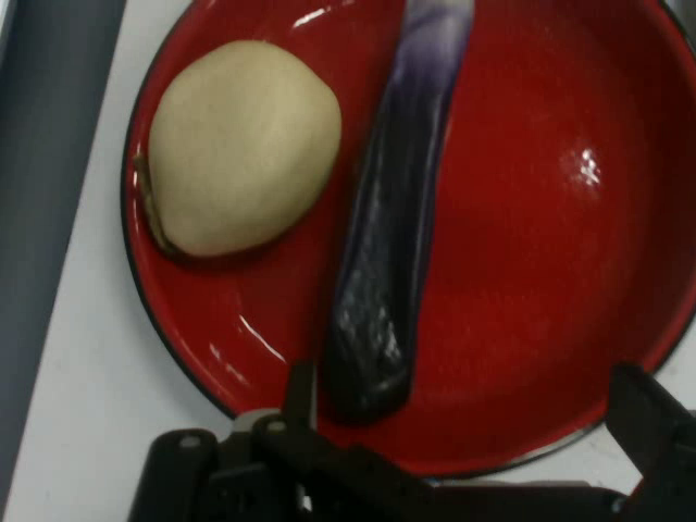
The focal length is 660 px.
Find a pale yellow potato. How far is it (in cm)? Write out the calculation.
Location: (241, 147)
Endpoints: (192, 255), (284, 50)
Size in pixels = sqrt((284 - 192)^2 + (255 - 50)^2) = 225 px
True size ≈ 9.0 cm
Distance from the camera = focal length * true size / size in pixels = 660 * 9.0 / 225 = 26.4 cm
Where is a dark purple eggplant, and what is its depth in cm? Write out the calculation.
Location: (392, 250)
Endpoints: (354, 202), (433, 215)
Size in pixels = sqrt((433 - 354)^2 + (215 - 202)^2) = 80 px
True size ≈ 3.2 cm
Distance from the camera = focal length * true size / size in pixels = 660 * 3.2 / 80 = 26.4 cm
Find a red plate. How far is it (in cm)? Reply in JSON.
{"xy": [544, 218], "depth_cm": 28.8}
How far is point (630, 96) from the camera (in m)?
0.28
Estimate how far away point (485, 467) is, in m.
0.25
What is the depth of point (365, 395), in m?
0.25
